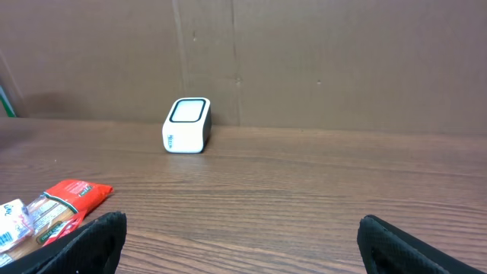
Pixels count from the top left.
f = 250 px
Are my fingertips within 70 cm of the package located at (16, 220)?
yes

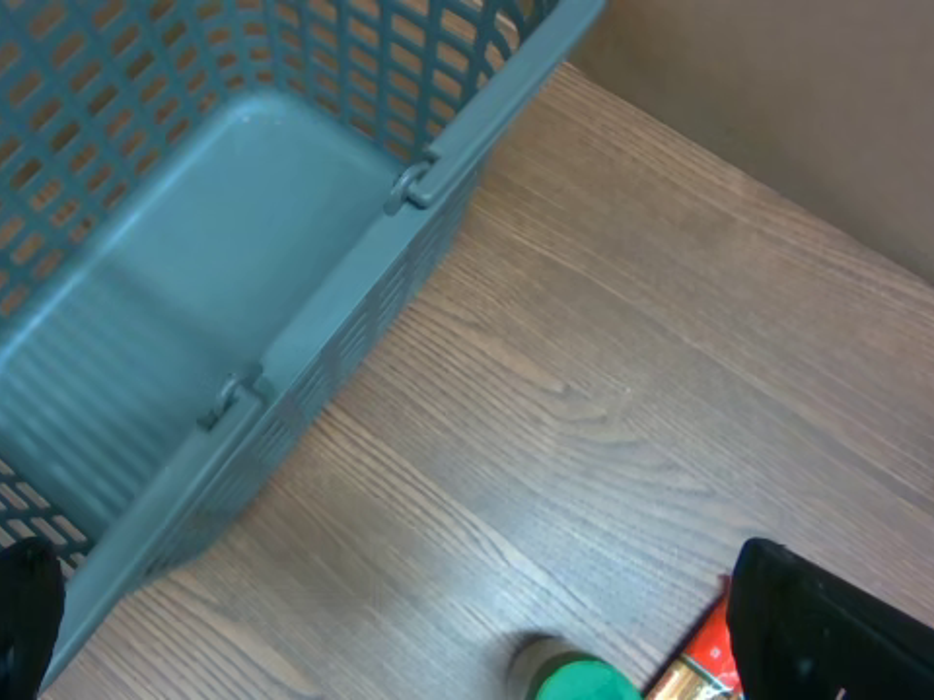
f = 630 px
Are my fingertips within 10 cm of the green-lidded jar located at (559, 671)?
no

